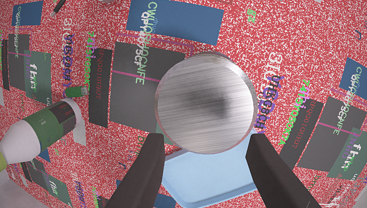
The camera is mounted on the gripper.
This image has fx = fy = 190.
Which of these is closer to the viewer: the spot at pixel (168, 53) or the tray at (207, 176)?
I'd say the spot at pixel (168, 53).
Depth to the plug at (58, 6), please.
0.218 m or so.
how far away is the can at (205, 104) from the camera in this shot
Roughly 0.122 m from the viewpoint.
Let me know the depth of the USB stick at (76, 91).
The USB stick at (76, 91) sits about 0.255 m away.
Which is more close to camera, the bottle at (35, 133) or the spot at pixel (45, 102)?
The bottle at (35, 133).
